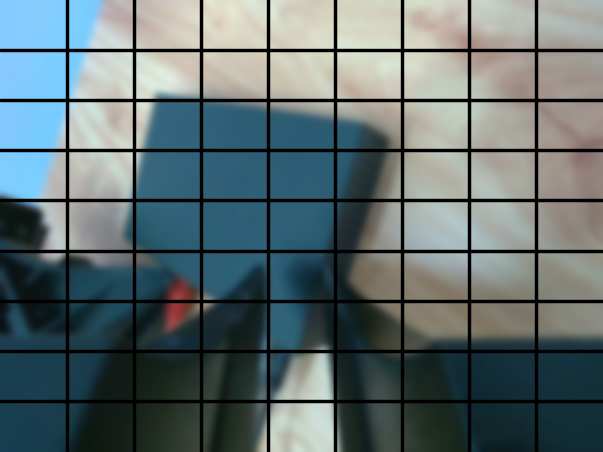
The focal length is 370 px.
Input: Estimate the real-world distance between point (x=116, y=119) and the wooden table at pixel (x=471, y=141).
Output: 29.4 centimeters.
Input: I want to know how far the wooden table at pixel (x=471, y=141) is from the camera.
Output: 13.8 centimeters.
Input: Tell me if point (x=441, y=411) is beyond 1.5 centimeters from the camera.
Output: Yes.
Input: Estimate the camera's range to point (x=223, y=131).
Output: 18.8 centimeters.
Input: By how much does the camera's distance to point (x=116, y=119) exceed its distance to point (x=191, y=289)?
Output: 9.6 centimeters.
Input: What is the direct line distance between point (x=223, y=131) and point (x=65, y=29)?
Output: 33.9 centimeters.
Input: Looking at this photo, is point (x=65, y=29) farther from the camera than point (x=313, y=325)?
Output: Yes.
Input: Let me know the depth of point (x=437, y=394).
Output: 3.8 centimeters.
